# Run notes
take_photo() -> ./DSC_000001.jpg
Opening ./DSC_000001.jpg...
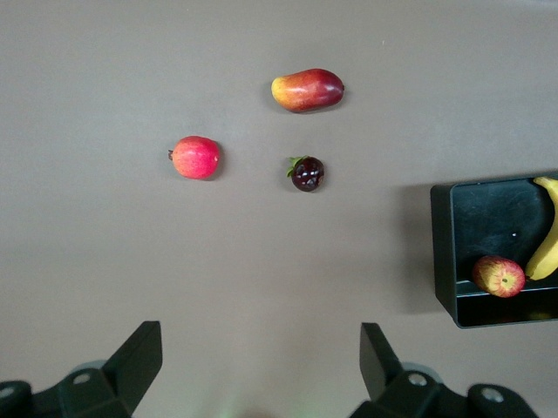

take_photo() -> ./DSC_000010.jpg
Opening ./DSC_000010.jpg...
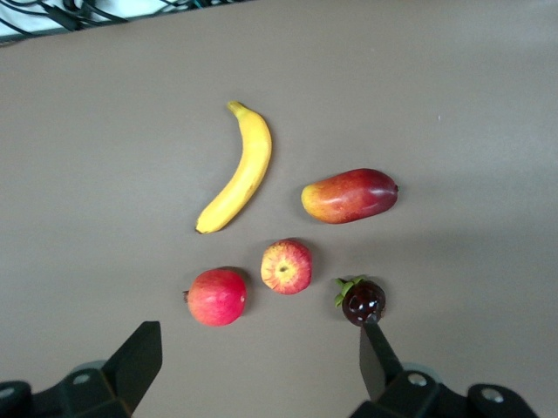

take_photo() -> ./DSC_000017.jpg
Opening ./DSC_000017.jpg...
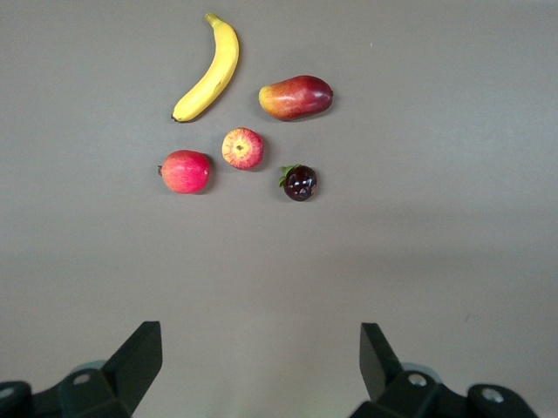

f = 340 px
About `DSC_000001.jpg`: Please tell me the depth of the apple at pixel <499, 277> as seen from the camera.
About 575 mm
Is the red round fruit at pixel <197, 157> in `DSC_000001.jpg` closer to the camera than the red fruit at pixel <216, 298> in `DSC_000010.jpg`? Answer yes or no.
No
